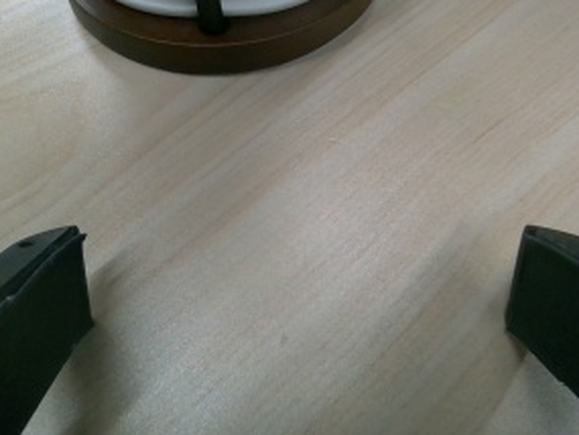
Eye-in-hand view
| camera distance difference the point at <17, 11> vs the point at <179, 316> | 3.9 cm |
| the point at <185, 208> depth (from camera) | 11.2 cm |
| closest between the point at <458, 82> and the point at <61, 344> | the point at <61, 344> |
| depth at the point at <114, 15> | 12.5 cm |
| the point at <61, 344>–the point at <458, 82> distance | 12.7 cm |
| estimated depth of the point at <449, 137> | 12.8 cm |
| the point at <114, 15> to the point at <179, 316> dist | 9.0 cm |
